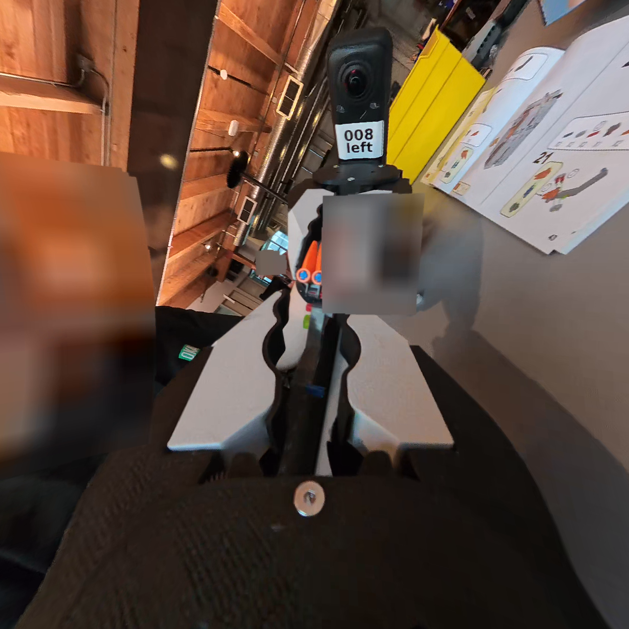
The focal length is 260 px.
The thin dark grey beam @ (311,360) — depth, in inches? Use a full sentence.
The thin dark grey beam @ (311,360) appears at a camera distance of 14.7 inches.
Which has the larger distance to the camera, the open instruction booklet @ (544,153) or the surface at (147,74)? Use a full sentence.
Depth comparison of the open instruction booklet @ (544,153) and the surface at (147,74): the farther is the surface at (147,74).
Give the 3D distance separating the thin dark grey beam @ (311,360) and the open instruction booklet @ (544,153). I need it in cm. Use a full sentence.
The direct distance between the thin dark grey beam @ (311,360) and the open instruction booklet @ (544,153) works out to 30.5 centimeters.
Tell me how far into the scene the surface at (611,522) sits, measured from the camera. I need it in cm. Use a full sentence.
Looking through the camera, the surface at (611,522) is about 6.9 centimeters away.
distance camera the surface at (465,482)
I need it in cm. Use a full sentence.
The z-distance from the camera to the surface at (465,482) is 5.6 centimeters.
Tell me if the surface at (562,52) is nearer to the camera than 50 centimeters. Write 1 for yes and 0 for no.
1
